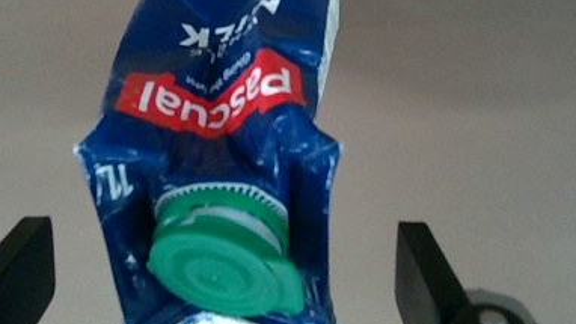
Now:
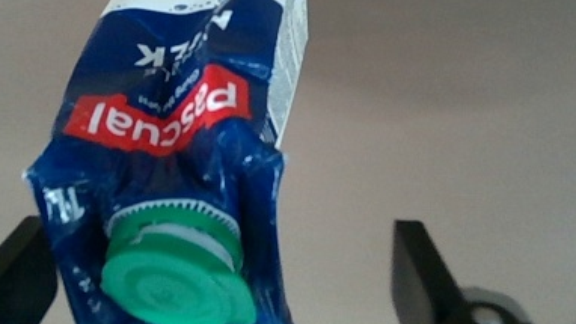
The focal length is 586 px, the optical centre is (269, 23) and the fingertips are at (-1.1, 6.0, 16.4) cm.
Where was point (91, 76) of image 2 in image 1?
[138, 53]
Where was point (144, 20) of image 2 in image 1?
[188, 0]
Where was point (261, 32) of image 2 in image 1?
[310, 18]
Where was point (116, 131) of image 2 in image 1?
[166, 111]
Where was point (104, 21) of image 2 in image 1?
out of view
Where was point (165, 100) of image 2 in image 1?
[211, 82]
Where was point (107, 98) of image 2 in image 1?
[156, 77]
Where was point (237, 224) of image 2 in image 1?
[287, 211]
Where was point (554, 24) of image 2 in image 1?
out of view
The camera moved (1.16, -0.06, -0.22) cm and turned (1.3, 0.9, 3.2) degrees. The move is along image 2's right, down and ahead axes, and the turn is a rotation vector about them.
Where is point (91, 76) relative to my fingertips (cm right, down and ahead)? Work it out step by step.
Same point in image 1: (138, 53)
Lens distortion: small
With the camera's turn undone = (138, 53) rotated by (-1.3, -0.9, -3.2) degrees = (130, 74)
Disparity in x = 130 - 91 = 39 px
Pixels from centre = 130 - 269 = -139 px
Depth = (focal length * move right - pixels from centre * move ahead) / disparity = (586 * 1.16 - (-139) * (-0.22)) / 39 = (679.76 - 30.58) / 39 = 649.18 / 39 = 16.6 cm
Right of the camera = (x - centre x) * depth / focal length = (91 - 269) * 16.6 / 586 = -5.0 cm
Down from the camera = (y - centre y) * depth / focal length = (76 - 23) * 16.6 / 586 = 1.5 cm
From the fingertips = (right, down, depth) - fingertips = (-5.0, 1.5, 16.6) - (-1.1, 6.0, 16.4) = (-3.9, -4.5, 0.2) cm
Between the fingers? no
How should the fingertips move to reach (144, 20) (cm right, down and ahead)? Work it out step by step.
Same point in image 1: (188, 0)
Lens distortion: small
With the camera's turn undone = (188, 0) rotated by (-1.3, -0.9, -3.2) degrees = (178, 18)
Disparity in x = 178 - 144 = 34 px
Pixels from centre = 178 - 269 = -91 px
Depth = (focal length * move right - pixels from centre * move ahead) / disparity = (586 * 1.16 - (-91) * (-0.22)) / 34 = (679.76 - 20.02) / 34 = 659.74 / 34 = 19.4 cm
Right of the camera = (x - centre x) * depth / focal length = (144 - 269) * 19.4 / 586 = -4.1 cm
Down from the camera = (y - centre y) * depth / focal length = (20 - 23) * 19.4 / 586 = -0.1 cm
From the fingertips = (right, down, depth) - fingertips = (-4.1, -0.1, 19.4) - (-1.1, 6.0, 16.4) = (-3.0, -6.1, 3.0) cm
Between the fingers? no
